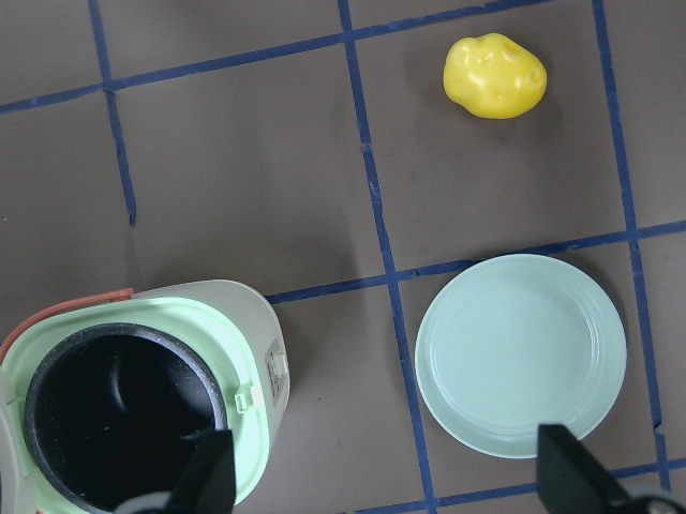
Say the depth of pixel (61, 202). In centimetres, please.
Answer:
50.6 cm
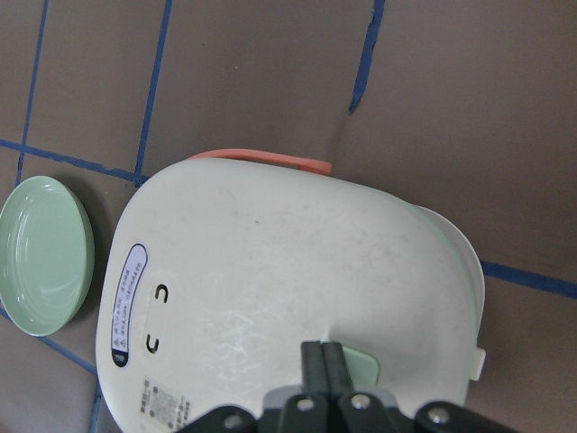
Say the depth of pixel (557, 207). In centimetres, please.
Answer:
28.1 cm
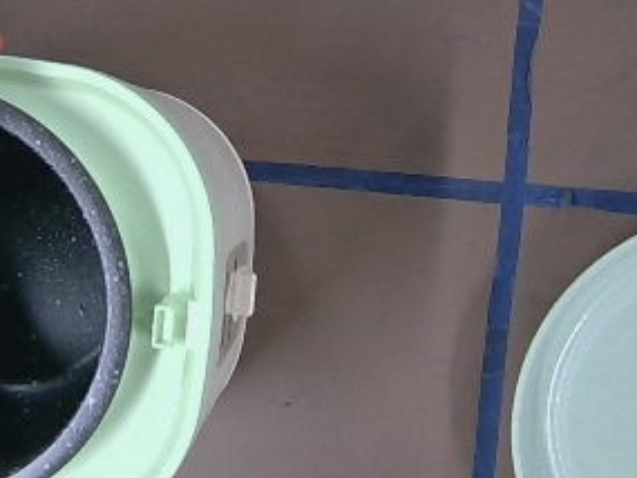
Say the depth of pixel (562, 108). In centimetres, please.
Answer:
47.5 cm
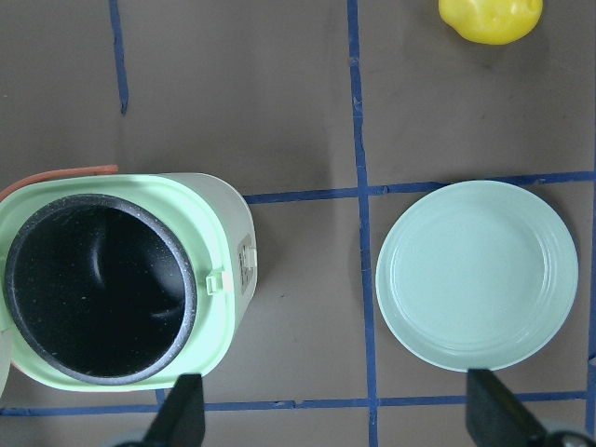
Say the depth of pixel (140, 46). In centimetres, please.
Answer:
44.8 cm
